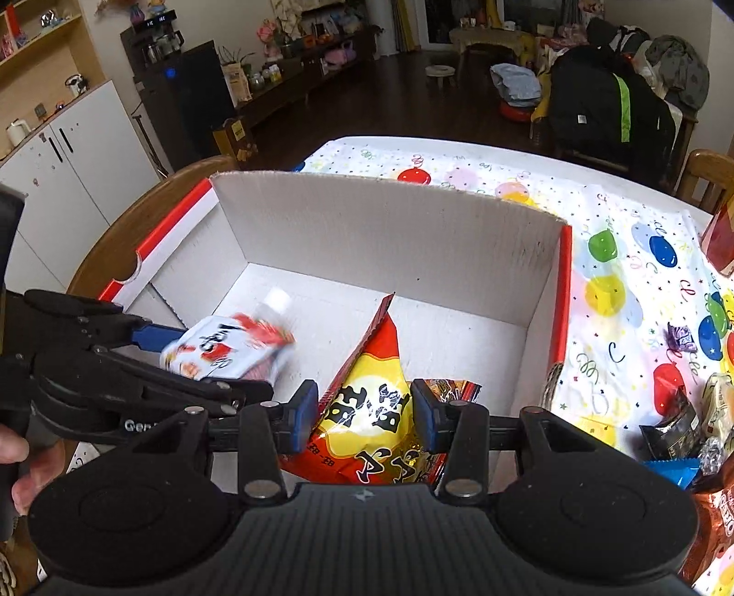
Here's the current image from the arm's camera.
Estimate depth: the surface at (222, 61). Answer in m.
1.98 meters.
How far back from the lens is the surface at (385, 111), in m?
2.27 meters.
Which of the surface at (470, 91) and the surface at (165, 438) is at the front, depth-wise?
The surface at (165, 438).
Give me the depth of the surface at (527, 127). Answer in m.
1.88 meters.
